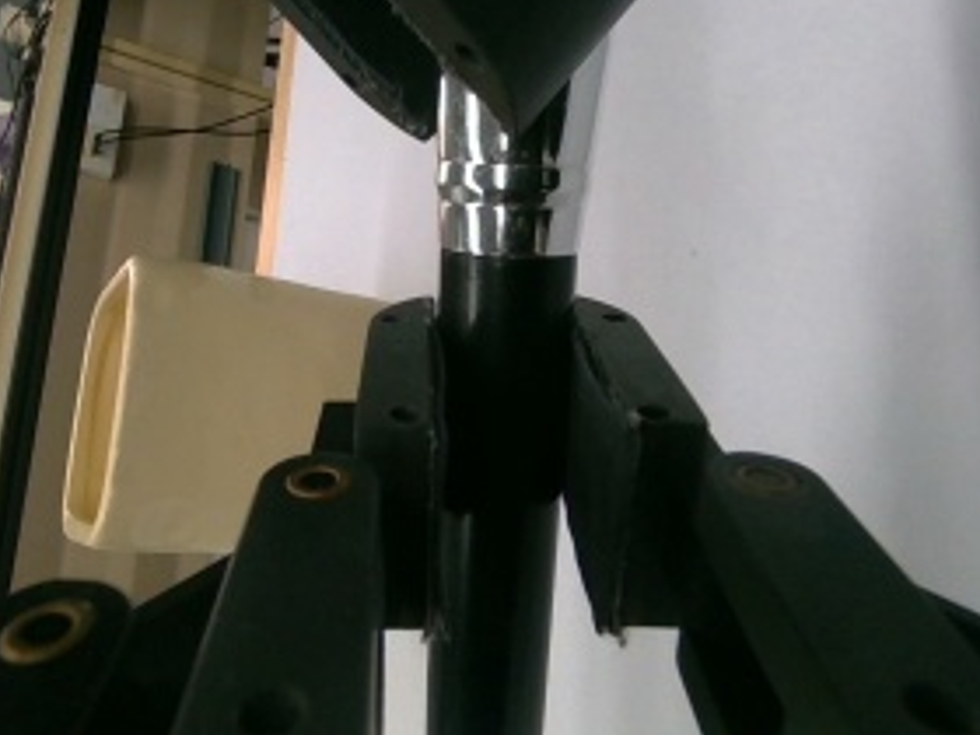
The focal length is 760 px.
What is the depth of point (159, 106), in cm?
149.5
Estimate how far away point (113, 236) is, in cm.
140.6
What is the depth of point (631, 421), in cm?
7.0
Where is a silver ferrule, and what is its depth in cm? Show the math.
Position in the image: (509, 176)
Endpoints: (442, 152), (586, 152)
Span in the image = 586 − 442 = 144 px
Real span ≈ 1.4 cm
Distance from the camera = focal length × real span / span in the image = 760 × 1.4 / 144 = 7.4 cm
